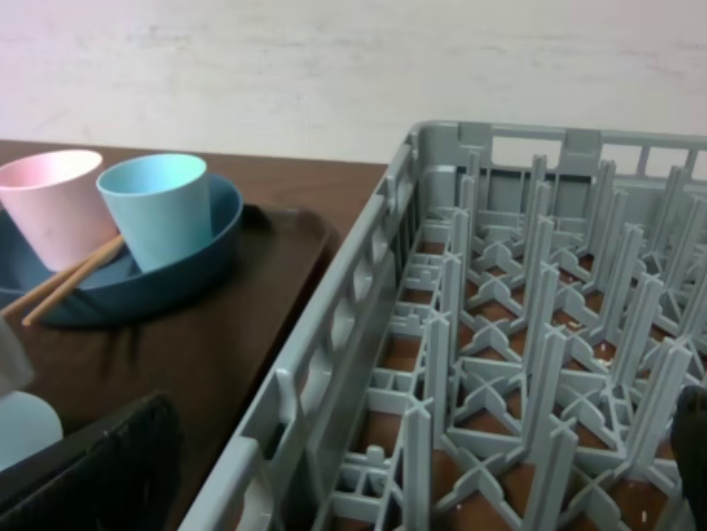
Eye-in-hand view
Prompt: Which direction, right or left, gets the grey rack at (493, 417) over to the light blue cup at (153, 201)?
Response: Left

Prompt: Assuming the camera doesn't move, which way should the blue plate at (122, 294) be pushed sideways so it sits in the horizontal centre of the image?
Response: Right

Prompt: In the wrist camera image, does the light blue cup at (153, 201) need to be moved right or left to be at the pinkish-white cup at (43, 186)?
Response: Left

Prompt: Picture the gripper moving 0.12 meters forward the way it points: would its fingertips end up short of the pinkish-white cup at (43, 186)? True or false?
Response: True

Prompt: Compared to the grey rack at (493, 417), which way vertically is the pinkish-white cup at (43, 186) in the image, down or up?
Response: Up

